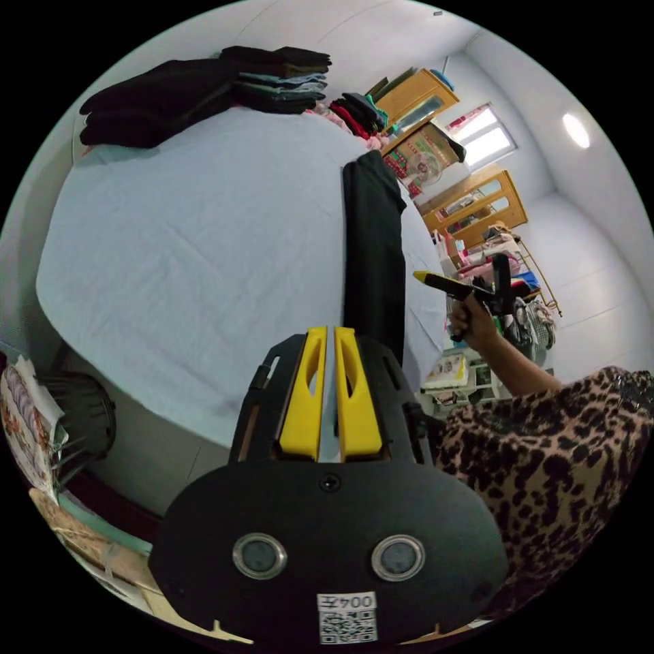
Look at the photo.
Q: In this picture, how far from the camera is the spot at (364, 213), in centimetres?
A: The camera is 43.0 cm from the spot at (364, 213).
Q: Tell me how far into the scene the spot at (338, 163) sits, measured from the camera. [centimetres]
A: I'd estimate 52.3 cm.
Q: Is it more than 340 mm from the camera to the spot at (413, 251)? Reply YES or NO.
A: YES
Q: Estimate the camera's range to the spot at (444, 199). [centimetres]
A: It's about 259.9 cm away.
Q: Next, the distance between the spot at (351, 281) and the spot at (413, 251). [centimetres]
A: Close to 45.1 cm.
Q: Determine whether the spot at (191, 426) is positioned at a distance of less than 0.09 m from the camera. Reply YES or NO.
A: NO
